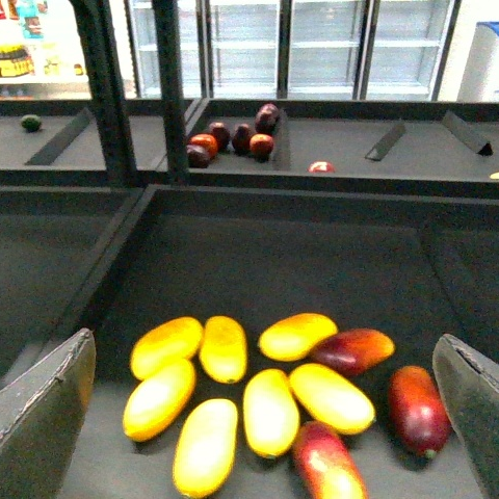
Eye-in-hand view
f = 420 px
Q1. How far back from the lens is the smooth yellow-orange oval mango at x=175, y=338 in millimetres? Roughly is fine.
A1. 600 millimeters

Q2. What size is the smooth yellow-orange oval mango at x=175, y=338 along its longest edge in millimetres? Roughly is fine.
A2. 114 millimeters

